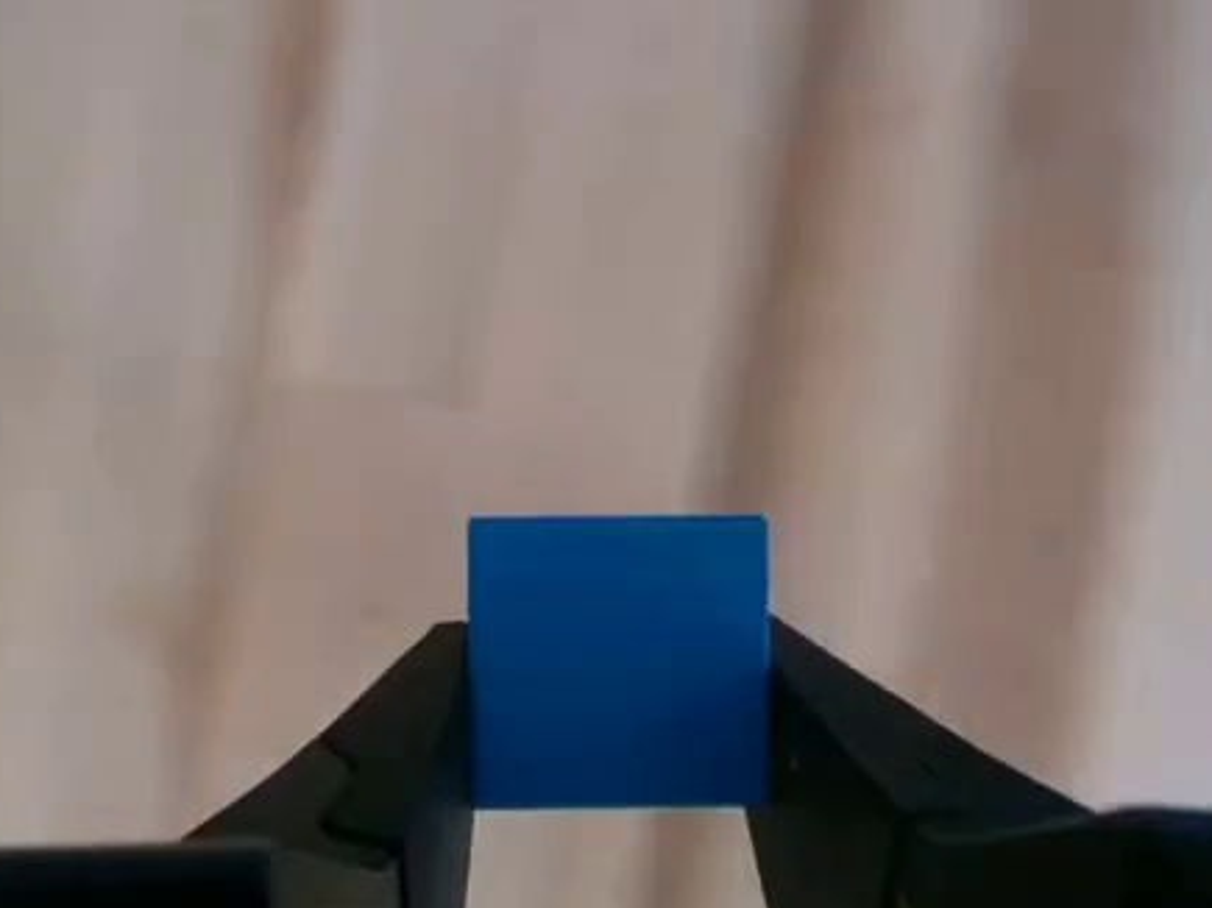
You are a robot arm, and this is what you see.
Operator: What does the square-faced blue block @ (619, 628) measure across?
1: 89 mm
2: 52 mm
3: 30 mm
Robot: 3
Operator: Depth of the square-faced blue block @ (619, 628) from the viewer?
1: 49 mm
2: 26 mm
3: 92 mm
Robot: 3
